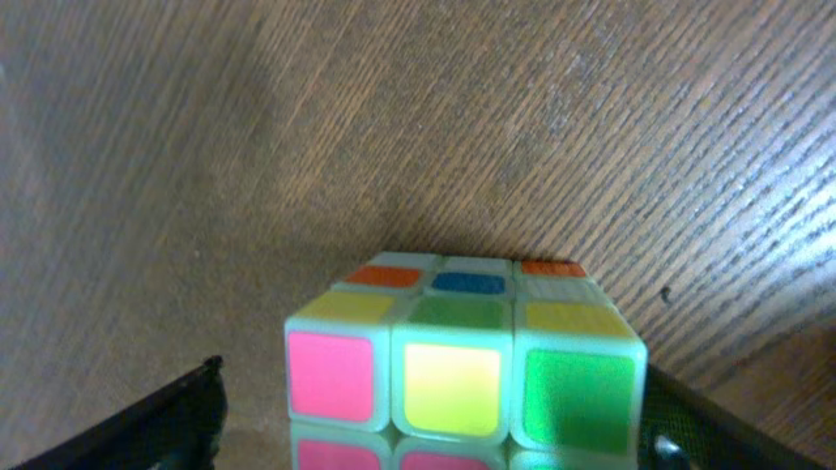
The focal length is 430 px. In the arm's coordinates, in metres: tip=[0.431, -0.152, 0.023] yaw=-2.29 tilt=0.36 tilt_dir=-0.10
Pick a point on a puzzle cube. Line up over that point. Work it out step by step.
Puzzle cube: pixel (337, 332)
Where the gripper would land: (413, 389)
Error right in the picture ≈ -0.007 m
Error up in the picture ≈ 0.022 m
Picture right, in the arm's axes = (cos(yaw), sin(yaw)) = (cos(-2.29), sin(-2.29)) = (-0.659, -0.752)
Picture up, in the arm's axes = (-sin(yaw), cos(yaw)) = (0.752, -0.659)
Move = error right × picture right + error up × picture up = -0.007 × (-0.659, -0.752) + 0.022 × (0.752, -0.659) = (0.021, -0.009) m
Goal = tip + move = (0.431, -0.152) + (0.021, -0.009) = (0.452, -0.161) m
Length of the move = √(0.021² + (-0.009)²) = 0.023 m
Lined up before the move (within 0.02 m)? 0.023 ≥ 0.02, so no
